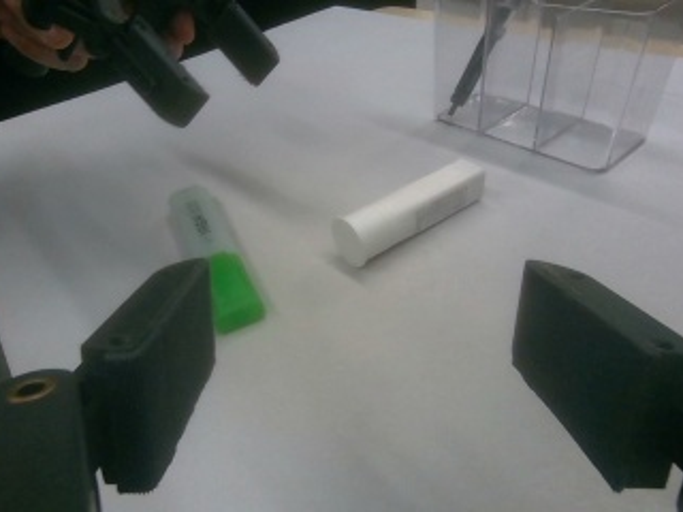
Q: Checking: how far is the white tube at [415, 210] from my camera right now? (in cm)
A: 23.6 cm
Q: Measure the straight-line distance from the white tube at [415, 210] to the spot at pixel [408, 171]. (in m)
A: 0.070 m
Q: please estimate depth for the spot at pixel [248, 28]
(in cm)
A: 25.9 cm
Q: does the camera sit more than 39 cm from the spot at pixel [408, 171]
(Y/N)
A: N
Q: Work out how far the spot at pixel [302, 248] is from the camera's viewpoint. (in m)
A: 0.251 m
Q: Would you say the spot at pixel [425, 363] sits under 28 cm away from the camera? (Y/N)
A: Y
